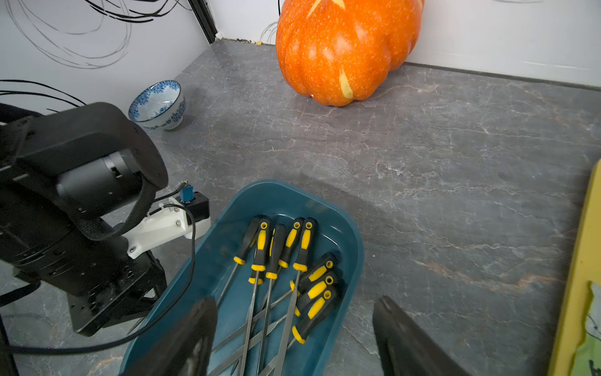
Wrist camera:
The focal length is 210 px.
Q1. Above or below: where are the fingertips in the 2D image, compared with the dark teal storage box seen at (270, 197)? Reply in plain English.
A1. The fingertips appear below the dark teal storage box seen at (270, 197) in the 2D image.

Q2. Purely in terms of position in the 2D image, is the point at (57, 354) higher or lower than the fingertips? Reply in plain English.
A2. In the 2D image, the point at (57, 354) appears lower than the fingertips.

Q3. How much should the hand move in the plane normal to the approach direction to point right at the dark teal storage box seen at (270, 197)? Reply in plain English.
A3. It's 35 mm to the left and 51 mm down.

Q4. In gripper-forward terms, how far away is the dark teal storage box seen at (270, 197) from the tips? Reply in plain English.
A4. 185 mm forward.

